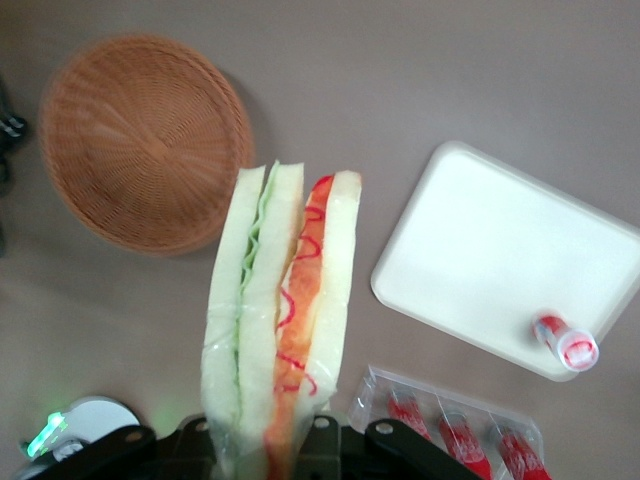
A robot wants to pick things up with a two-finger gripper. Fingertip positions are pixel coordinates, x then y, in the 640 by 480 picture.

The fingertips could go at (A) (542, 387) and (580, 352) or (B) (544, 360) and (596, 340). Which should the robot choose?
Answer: B

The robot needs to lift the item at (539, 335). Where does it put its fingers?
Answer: [[551, 363], [589, 325]]

